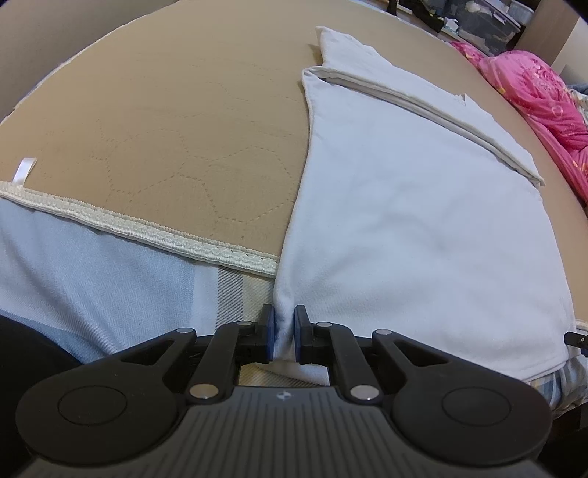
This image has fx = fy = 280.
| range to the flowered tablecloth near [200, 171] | Not visible. |
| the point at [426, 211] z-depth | 207 mm. |
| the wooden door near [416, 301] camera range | Not visible. |
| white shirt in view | Yes. |
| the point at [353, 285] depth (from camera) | 160 mm. |
